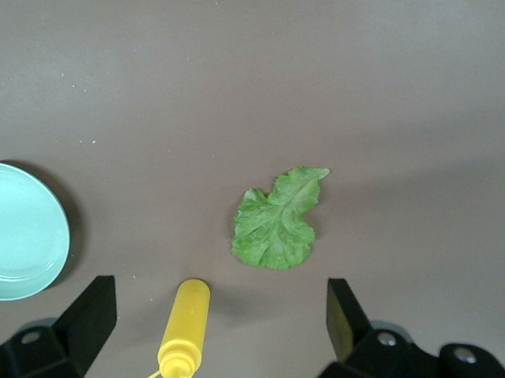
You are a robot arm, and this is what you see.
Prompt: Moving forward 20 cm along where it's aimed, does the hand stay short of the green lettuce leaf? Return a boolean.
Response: True

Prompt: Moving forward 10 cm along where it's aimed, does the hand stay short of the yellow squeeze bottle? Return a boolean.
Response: True

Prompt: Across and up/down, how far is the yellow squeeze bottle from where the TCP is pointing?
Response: Left 5.9 cm, down 17.3 cm

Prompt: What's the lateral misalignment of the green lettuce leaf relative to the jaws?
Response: Right 5.0 cm

